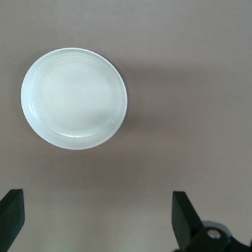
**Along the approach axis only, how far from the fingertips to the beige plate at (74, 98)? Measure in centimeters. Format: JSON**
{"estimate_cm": 33.6}

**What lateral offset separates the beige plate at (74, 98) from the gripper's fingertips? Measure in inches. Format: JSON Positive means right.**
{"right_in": -2.7}

